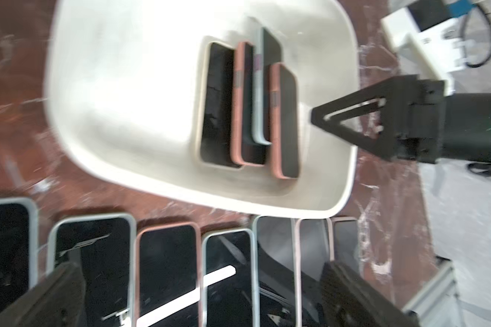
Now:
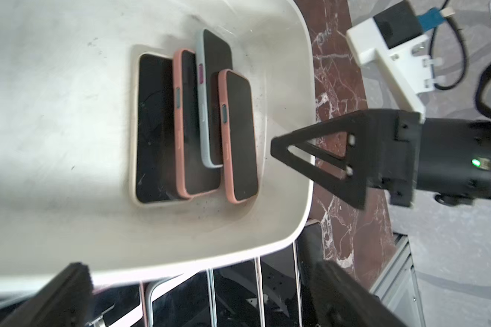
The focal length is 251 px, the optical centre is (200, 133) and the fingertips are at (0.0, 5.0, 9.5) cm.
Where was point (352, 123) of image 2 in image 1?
[381, 88]
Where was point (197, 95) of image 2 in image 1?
[252, 80]
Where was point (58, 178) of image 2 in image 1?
[142, 129]
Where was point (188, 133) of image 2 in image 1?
[244, 110]
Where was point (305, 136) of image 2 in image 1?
[341, 105]
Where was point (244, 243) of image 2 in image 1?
[287, 206]
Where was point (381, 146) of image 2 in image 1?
[408, 108]
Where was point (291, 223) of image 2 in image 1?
[330, 200]
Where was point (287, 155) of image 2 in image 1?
[324, 122]
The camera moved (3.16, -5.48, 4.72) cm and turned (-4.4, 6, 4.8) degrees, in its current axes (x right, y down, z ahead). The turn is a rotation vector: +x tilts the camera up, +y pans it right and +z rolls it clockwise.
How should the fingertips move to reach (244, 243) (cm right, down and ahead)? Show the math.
Match in image 1: (287, 206)
Lens distortion: small
Corrected for the turn = (287, 206) rotated by (4.4, -6, -4.8) degrees = (262, 178)
Shift in y = 178 - 243 = -65 px
Pixels from centre = 178 - 133 = 45 px
Depth = (focal length × move down - pixels from centre × move ahead) / shift = (251 × (-5.48) - 45 × 4.72) / (-65) = (-1375.48 - 212.4) / (-65) = -1587.88 / (-65) = 24.4 cm
Right of the camera ≈ 4.2 cm
Down from the camera ≈ 10.1 cm
From the fingertips = (right, down, depth) - fingertips = (4.2, 10.1, 24.4) - (0.0, 5.0, 9.5) = (4.2, 5.1, 14.9) cm
If I closed now, would that point be between the fingertips? no
